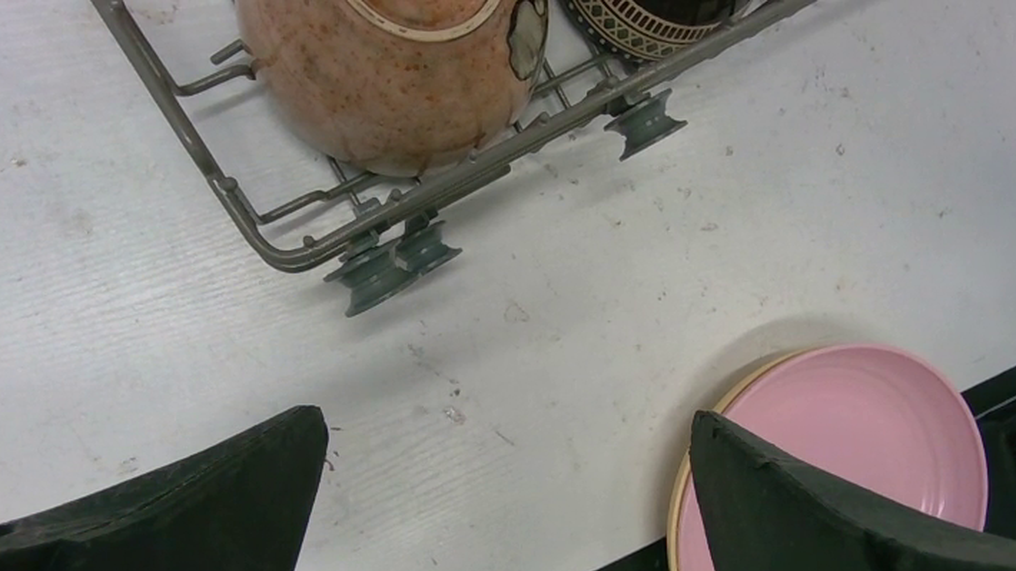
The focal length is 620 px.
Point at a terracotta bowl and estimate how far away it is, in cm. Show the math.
Location: (398, 77)
Opposite edges: (269, 88), (531, 88)
Size in pixels = 531 - 269 = 262 px
Physical size ≈ 10.2 cm
Depth = focal length · physical size / size in pixels = 620 · 10.2 / 262 = 24.1 cm
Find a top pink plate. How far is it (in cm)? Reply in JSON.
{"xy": [853, 407], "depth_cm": 35.8}
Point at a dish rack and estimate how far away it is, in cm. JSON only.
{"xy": [389, 261], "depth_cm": 20.7}
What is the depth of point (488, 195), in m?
0.307
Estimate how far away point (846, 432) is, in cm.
36.1
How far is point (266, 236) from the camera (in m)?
0.277
